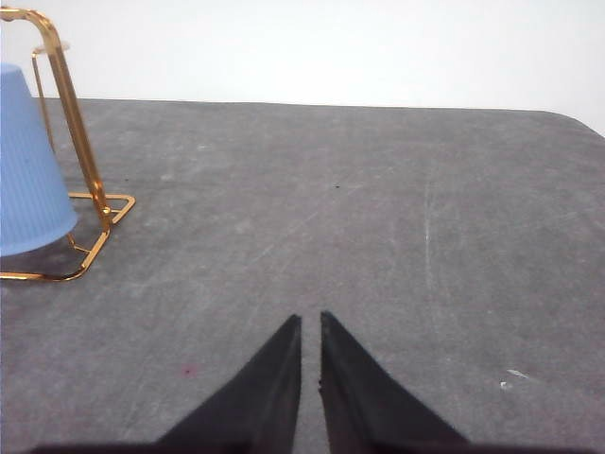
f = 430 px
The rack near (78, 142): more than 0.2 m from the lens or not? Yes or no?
Yes.
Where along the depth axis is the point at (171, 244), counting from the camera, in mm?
That's 360 mm.
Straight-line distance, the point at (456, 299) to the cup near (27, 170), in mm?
approx 300 mm
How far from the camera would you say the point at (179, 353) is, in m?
The depth is 0.26 m.
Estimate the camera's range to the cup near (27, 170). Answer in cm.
About 27 cm.
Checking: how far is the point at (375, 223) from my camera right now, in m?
The camera is 0.39 m from the point at (375, 223).
